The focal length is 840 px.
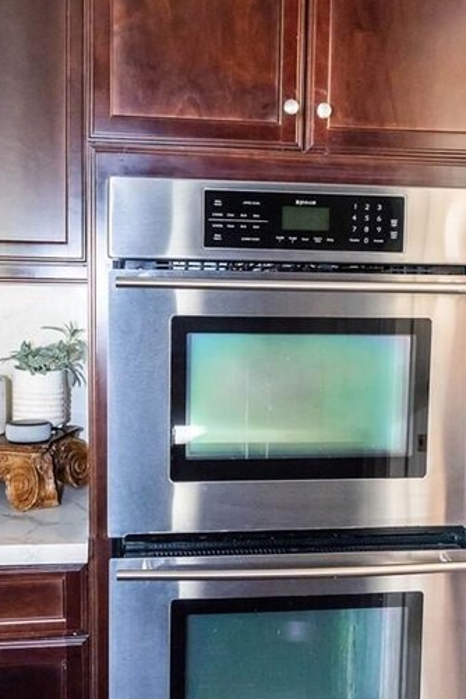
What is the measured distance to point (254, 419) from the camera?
5.64ft

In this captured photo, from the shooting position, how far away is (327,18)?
1.71m

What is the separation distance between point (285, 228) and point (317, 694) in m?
0.99

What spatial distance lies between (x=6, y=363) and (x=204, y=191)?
91cm

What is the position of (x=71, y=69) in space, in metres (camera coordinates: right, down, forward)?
(-0.37, -0.64, 1.94)

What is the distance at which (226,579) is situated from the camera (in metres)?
1.71

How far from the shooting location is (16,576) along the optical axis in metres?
1.69

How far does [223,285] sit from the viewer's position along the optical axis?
167 centimetres

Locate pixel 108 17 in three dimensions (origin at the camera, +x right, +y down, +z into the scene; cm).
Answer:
(-24, -64, 165)

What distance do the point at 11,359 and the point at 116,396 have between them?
67 centimetres

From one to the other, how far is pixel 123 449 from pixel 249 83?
0.78m

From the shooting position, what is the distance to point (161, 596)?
67.0 inches

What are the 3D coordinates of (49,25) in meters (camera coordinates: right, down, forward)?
(-0.41, -0.73, 1.93)

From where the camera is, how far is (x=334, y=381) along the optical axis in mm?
1732

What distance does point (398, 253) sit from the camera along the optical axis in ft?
5.68

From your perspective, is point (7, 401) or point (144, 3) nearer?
point (144, 3)

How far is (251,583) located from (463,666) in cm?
52

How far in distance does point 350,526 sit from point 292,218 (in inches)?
25.8

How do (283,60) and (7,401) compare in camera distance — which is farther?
(7,401)

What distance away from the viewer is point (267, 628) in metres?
1.75
